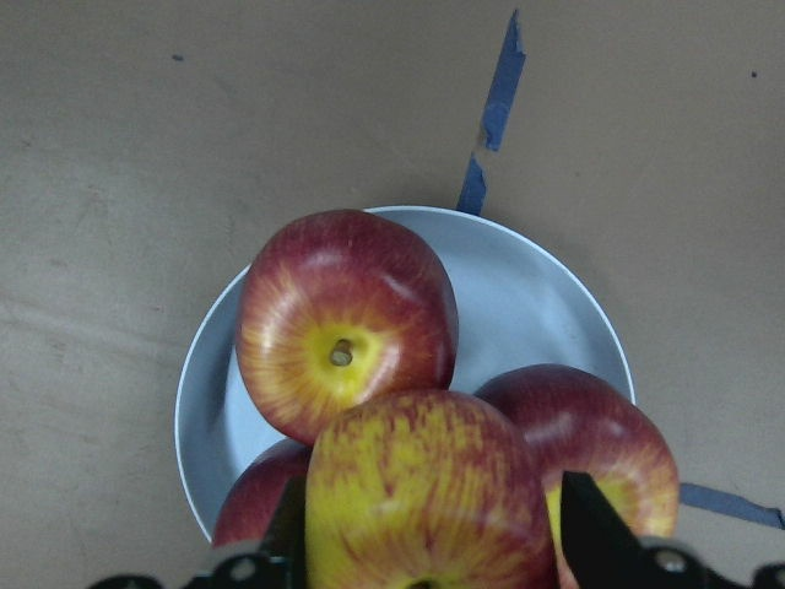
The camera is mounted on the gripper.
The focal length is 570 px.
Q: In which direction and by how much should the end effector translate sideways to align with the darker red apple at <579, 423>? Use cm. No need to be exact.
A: About 4 cm right.
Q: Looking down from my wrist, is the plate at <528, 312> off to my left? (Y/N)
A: N
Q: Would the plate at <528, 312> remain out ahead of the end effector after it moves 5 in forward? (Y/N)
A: N
